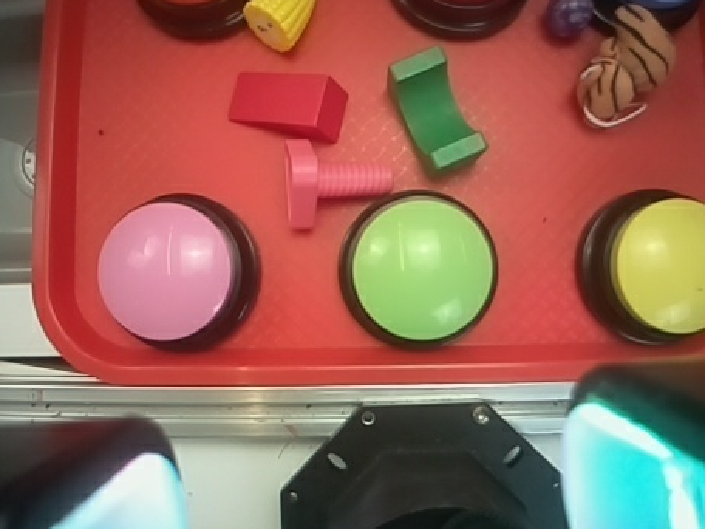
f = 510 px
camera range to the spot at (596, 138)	29 cm.
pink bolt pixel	(326, 181)
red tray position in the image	(529, 211)
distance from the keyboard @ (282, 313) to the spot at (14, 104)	No keyboard visible.
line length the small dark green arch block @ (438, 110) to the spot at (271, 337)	16 cm.
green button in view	Yes.
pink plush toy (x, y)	Pink plush toy not found.
